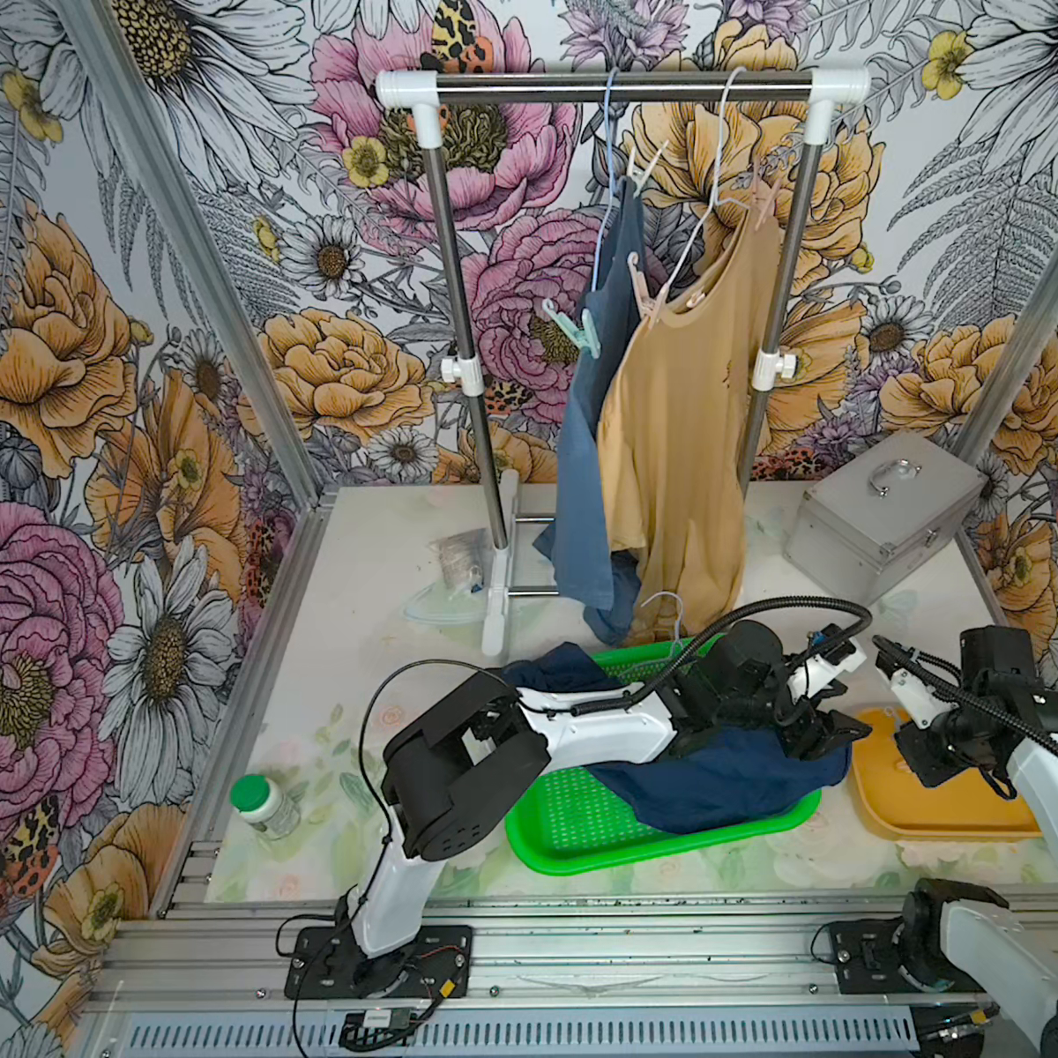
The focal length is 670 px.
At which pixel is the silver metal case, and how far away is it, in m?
(862, 531), 0.971 m
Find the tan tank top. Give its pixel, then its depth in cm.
(682, 375), 69.6 cm
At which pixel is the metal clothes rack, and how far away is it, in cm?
(825, 92), 59.9 cm
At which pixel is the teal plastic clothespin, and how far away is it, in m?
(584, 336), 0.632 m
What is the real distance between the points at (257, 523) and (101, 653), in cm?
37.4
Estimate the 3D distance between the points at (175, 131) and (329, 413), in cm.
43.3
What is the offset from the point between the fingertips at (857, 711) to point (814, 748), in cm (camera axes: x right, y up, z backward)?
-6.8, -2.7, 5.7
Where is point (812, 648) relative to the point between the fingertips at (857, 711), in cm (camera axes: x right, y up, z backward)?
-8.1, 8.7, 9.2
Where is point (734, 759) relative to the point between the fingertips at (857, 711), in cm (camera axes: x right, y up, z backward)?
-13.8, -6.5, -2.7
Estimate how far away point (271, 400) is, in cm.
109.0
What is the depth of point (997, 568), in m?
1.138
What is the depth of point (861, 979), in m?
0.738
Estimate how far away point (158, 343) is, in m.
0.856
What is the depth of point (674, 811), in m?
0.849
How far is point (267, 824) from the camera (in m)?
0.804
